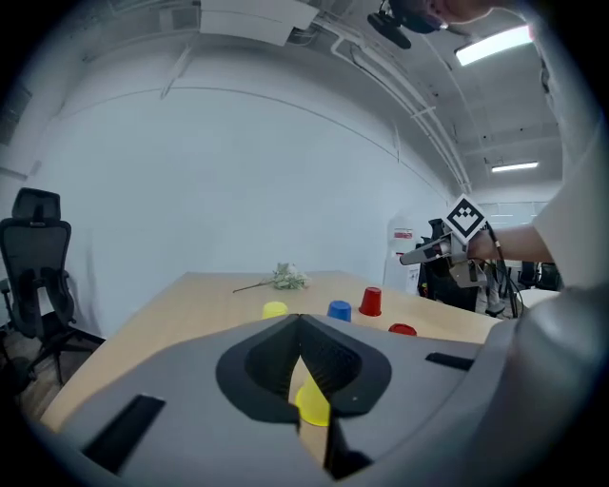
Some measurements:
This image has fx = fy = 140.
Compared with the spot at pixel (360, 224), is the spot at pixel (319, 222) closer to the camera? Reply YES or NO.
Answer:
YES
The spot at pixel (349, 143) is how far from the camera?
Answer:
roughly 1.24 metres
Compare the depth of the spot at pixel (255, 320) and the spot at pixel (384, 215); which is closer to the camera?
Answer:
the spot at pixel (255, 320)
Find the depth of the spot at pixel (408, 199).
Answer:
roughly 1.70 metres
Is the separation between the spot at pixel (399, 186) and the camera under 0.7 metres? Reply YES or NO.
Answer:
NO
